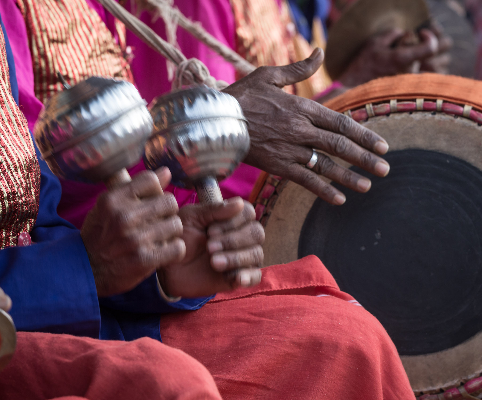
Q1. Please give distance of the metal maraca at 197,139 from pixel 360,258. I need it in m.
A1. 0.378 m

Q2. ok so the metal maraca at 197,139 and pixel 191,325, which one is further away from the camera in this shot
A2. pixel 191,325

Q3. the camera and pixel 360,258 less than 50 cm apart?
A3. no

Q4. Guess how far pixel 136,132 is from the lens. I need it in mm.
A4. 709 mm

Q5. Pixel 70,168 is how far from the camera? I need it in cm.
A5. 70.6 cm

